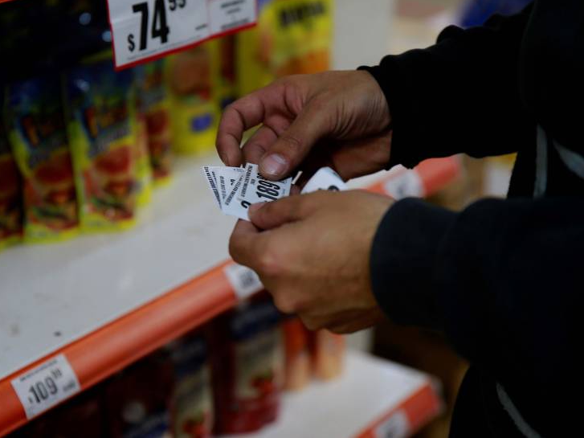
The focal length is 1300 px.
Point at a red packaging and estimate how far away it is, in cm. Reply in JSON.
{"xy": [247, 366], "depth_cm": 147.2}
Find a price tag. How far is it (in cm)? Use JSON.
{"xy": [46, 386], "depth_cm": 107.8}
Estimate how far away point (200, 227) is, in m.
1.292
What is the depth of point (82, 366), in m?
1.103
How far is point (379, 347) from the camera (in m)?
1.890
